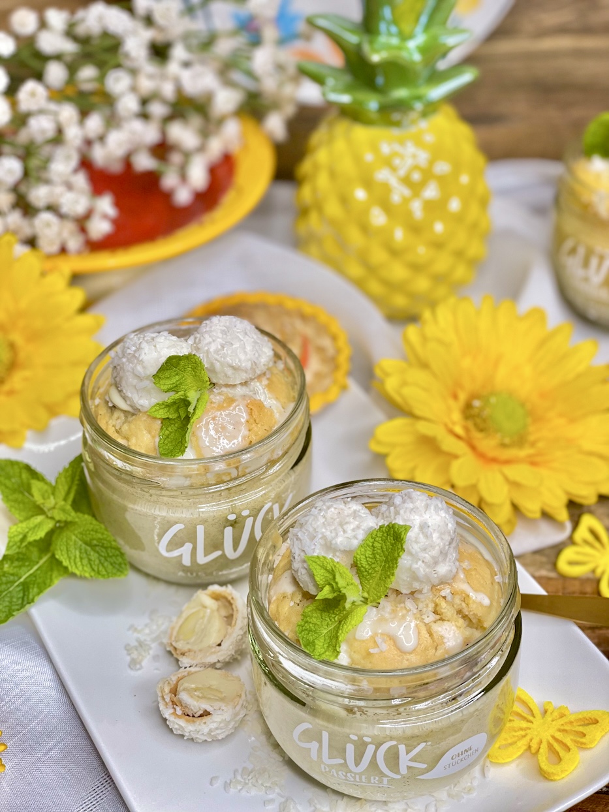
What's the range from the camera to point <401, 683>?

Approx. 395 millimetres

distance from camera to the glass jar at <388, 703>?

Approx. 397 millimetres

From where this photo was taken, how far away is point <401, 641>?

Approx. 412 millimetres

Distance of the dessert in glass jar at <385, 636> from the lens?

Approx. 414 millimetres

